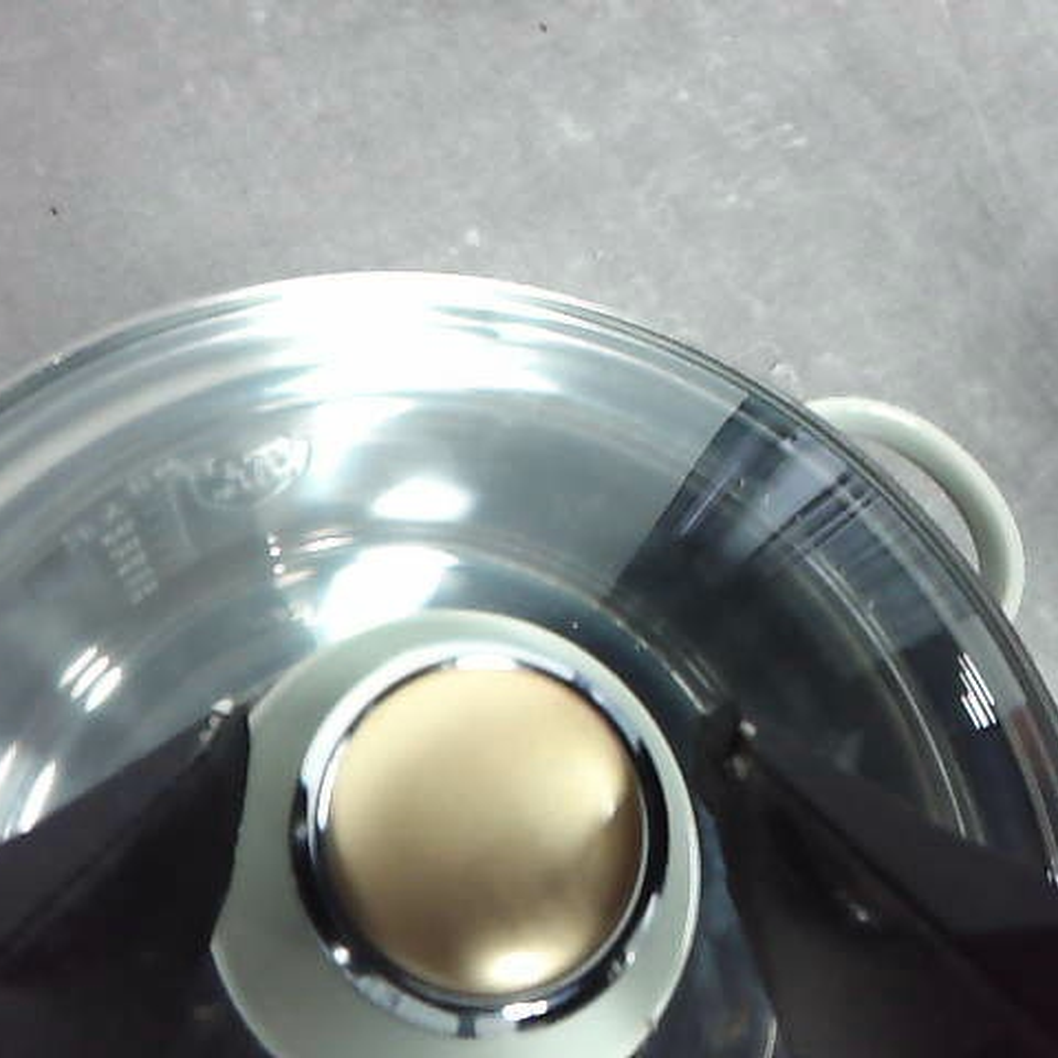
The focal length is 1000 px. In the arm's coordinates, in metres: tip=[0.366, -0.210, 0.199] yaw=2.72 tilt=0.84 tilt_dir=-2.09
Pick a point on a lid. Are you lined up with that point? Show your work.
Lid: pixel (265, 474)
Where the gripper would land if lowered straight down: (474, 732)
Error right in the picture ≈ -0.039 m
Error up in the picture ≈ 0.080 m
Picture right, in the arm's axes = (cos(yaw), sin(yaw)) = (cos(2.72), sin(2.72)) = (-0.912, 0.409)
Picture up, in the arm's axes = (-sin(yaw), cos(yaw)) = (-0.409, -0.912)
Move = error right × picture right + error up × picture up = -0.039 × (-0.912, 0.409) + 0.080 × (-0.409, -0.912) = (0.003, -0.089) m
New position = tip + move = (0.366, -0.210) + (0.003, -0.089) = (0.369, -0.299) m
Distance to move = √(0.003² + (-0.089)²) = 0.089 m
Lined up (within 0.02 m)? 0.089 ≥ 0.02, so no
